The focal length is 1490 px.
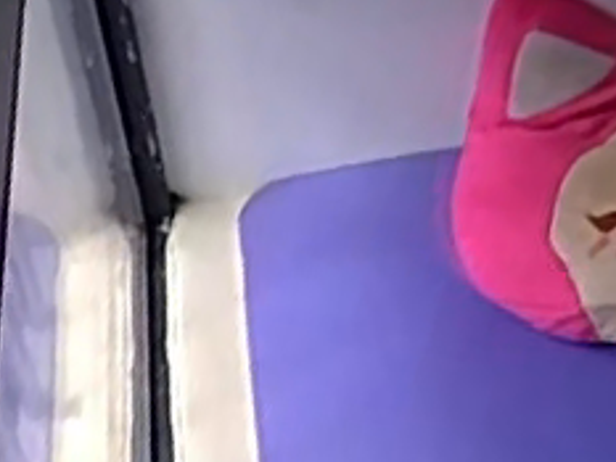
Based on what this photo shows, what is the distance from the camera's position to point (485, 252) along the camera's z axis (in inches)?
54.21

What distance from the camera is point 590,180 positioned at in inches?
53.77

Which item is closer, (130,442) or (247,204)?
(130,442)

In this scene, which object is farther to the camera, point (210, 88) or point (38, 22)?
point (210, 88)

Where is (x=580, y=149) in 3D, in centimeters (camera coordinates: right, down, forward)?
(24.7, -7.5, 140.1)

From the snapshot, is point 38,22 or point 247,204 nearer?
point 38,22

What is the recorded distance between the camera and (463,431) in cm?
132.3

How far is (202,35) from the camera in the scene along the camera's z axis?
144.1 centimetres

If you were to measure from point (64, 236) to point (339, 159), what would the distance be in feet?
1.045

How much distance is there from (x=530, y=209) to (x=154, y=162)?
370 millimetres

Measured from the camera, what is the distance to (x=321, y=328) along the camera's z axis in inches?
56.05

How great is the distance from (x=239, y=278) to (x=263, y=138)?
0.176m

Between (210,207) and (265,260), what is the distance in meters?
0.100

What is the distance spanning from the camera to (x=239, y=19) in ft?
4.762

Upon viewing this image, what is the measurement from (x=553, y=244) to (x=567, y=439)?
0.564ft

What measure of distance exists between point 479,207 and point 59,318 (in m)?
0.428

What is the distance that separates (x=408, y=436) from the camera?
1330 millimetres

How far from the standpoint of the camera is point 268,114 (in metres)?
1.562

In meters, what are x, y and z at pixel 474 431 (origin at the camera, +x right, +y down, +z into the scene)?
(0.144, 0.175, 1.320)

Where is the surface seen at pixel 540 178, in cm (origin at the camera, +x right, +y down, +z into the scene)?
(21.1, -4.8, 139.7)

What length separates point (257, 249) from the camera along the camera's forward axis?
1.488 meters
